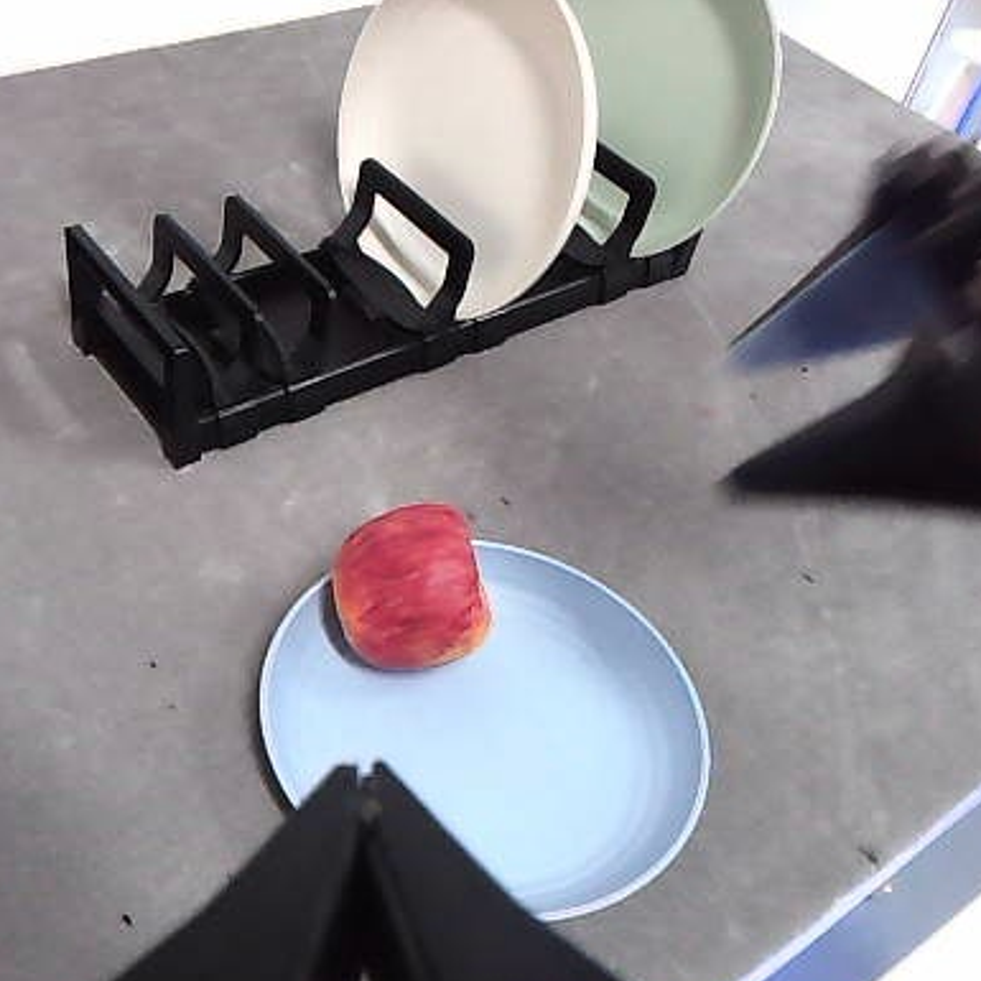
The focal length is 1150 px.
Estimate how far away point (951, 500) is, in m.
0.341
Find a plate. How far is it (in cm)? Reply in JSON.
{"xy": [546, 745], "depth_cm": 51.8}
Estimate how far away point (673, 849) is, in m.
0.477
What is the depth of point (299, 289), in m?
0.701
